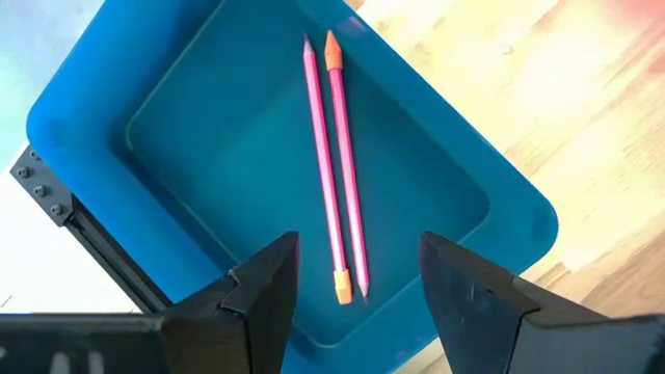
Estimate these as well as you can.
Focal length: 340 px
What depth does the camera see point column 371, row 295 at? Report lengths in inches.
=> That's 9.6 in.
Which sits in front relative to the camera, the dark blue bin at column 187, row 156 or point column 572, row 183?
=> Point column 572, row 183 is in front.
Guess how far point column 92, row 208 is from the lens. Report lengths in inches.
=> That's 8.0 in.
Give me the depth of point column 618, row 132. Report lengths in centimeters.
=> That's 20.4 cm.
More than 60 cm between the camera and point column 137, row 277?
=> Nope
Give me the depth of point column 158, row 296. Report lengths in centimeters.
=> It's 26.0 cm away.
